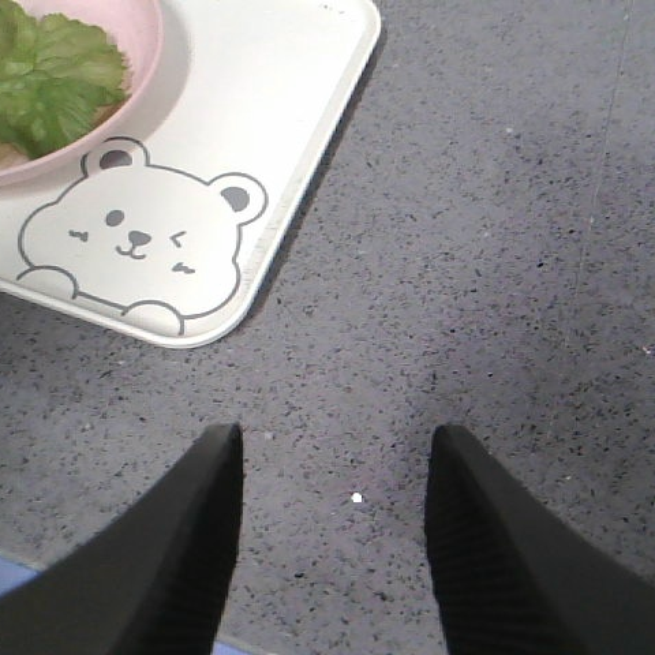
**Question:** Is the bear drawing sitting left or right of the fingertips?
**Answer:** left

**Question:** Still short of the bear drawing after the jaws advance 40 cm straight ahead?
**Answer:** no

